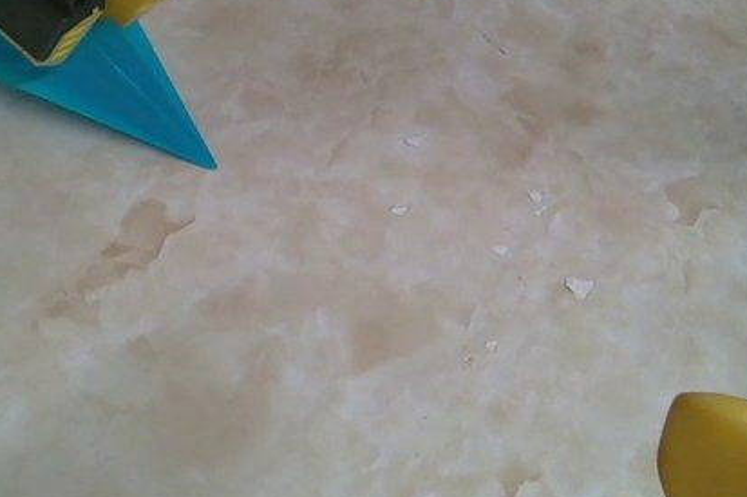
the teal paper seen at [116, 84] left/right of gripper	left
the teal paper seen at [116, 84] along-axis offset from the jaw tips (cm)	26.8
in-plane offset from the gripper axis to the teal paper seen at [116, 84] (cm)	left 9.4 / down 4.7
